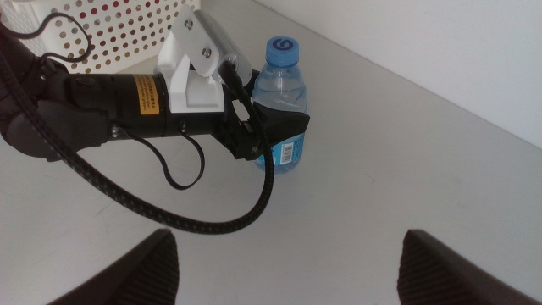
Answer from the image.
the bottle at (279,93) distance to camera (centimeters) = 38.7
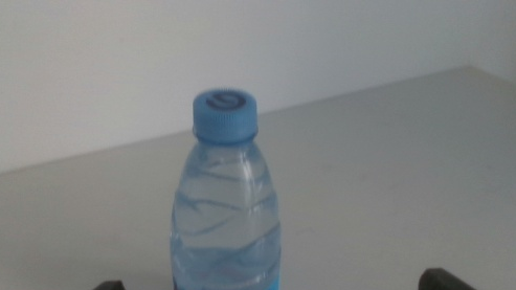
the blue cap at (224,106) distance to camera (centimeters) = 22.7
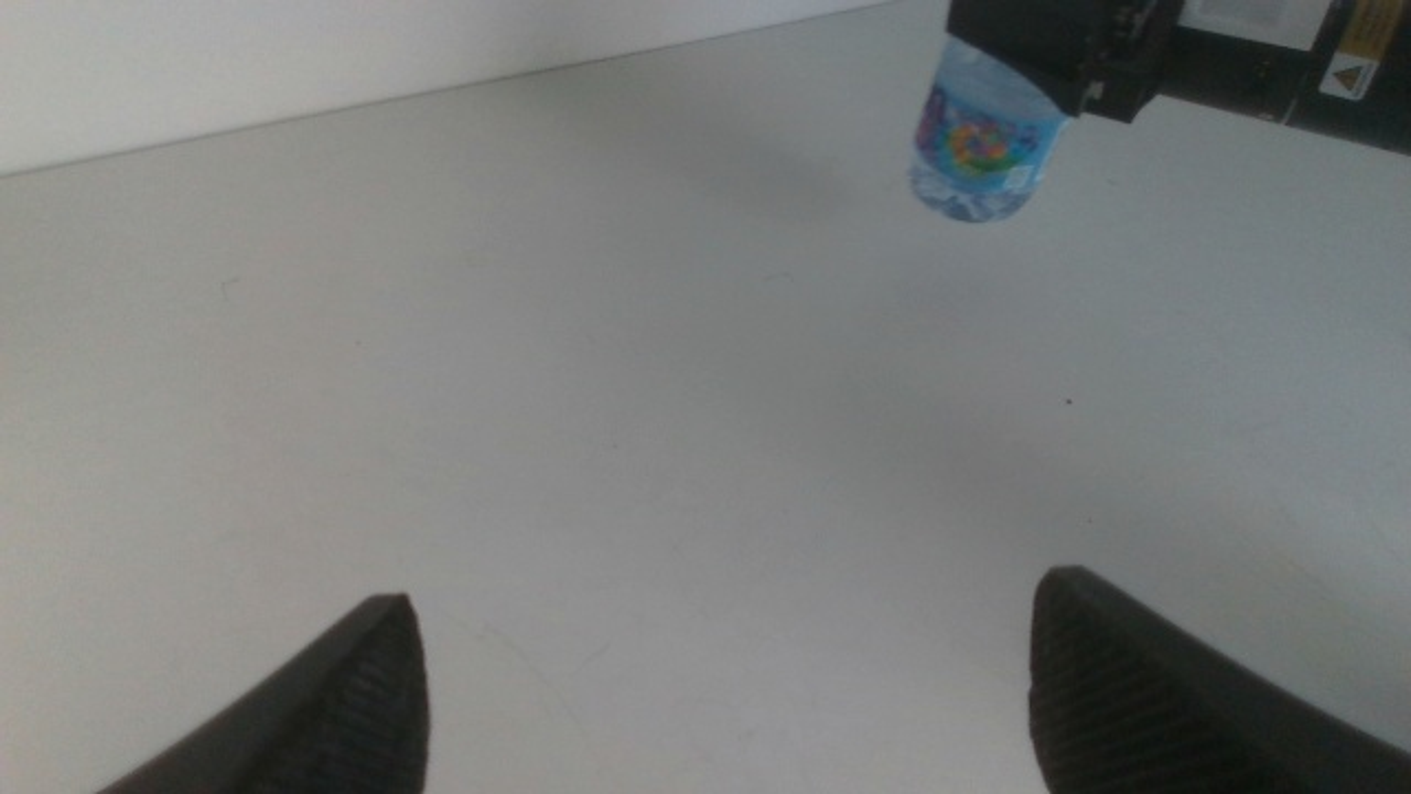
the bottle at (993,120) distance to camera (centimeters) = 42.2
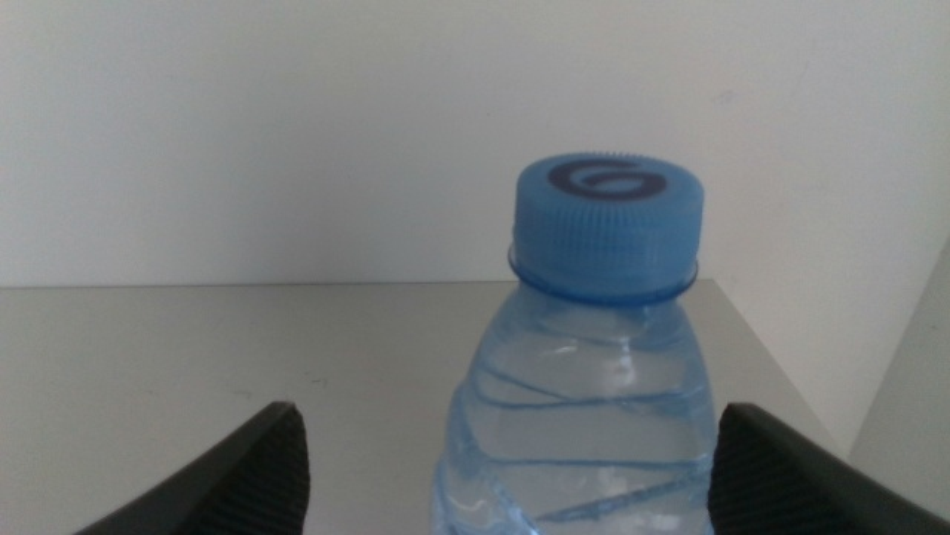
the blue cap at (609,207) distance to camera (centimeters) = 36.8
